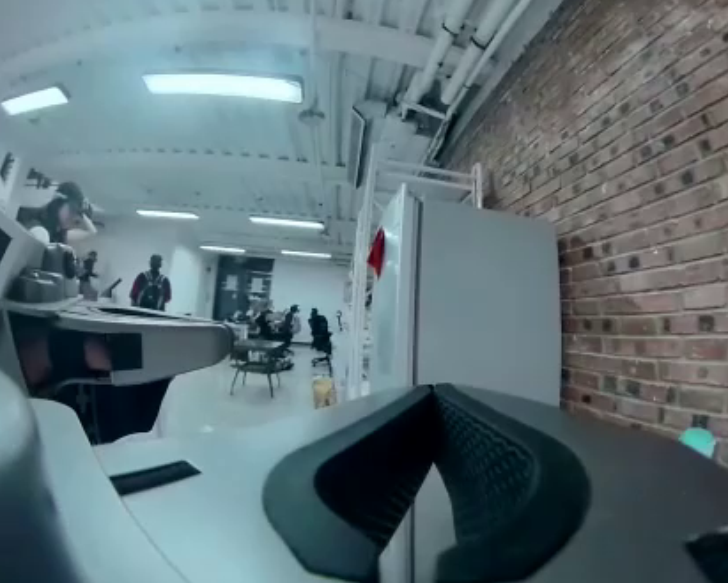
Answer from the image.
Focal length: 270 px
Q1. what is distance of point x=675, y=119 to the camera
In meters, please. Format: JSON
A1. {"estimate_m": 0.29}

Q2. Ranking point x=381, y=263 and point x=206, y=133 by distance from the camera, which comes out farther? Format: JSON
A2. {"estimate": "point x=206, y=133"}

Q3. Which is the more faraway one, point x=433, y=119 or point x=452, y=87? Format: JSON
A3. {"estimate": "point x=433, y=119"}

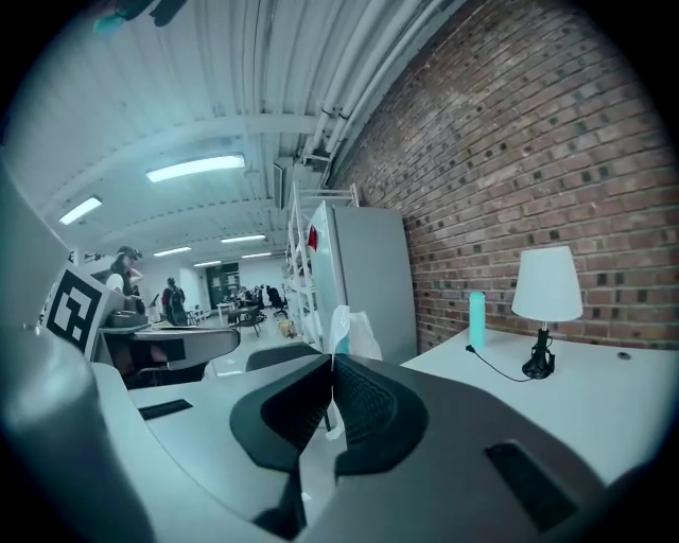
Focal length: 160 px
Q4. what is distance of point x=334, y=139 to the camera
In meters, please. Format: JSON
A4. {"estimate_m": 1.35}

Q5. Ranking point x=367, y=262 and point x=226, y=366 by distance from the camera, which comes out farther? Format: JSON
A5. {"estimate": "point x=226, y=366"}

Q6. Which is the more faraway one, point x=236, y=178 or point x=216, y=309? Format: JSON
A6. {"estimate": "point x=216, y=309"}

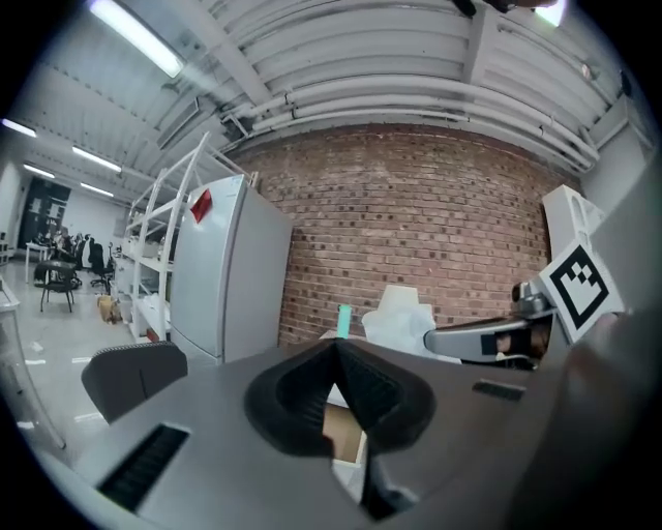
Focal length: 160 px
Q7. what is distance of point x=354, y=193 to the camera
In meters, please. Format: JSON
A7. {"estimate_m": 1.11}

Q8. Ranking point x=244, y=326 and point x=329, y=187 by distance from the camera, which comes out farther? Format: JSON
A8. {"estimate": "point x=329, y=187"}

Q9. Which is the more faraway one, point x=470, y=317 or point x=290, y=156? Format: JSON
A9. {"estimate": "point x=290, y=156"}

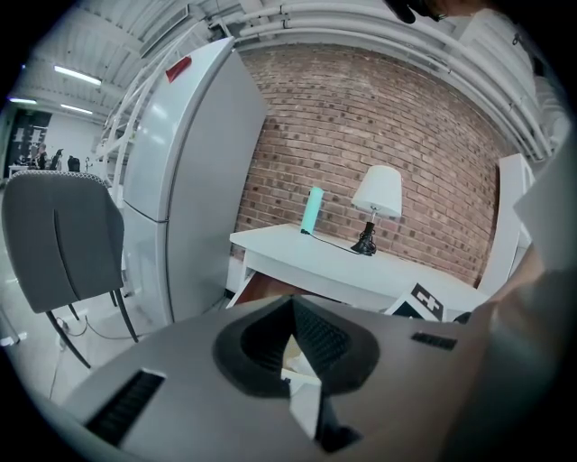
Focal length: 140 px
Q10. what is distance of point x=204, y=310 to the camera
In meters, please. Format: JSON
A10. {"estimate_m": 0.77}

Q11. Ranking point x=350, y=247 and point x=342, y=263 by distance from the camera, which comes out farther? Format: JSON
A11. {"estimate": "point x=350, y=247"}

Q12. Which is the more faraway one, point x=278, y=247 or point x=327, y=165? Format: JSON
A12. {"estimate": "point x=327, y=165"}

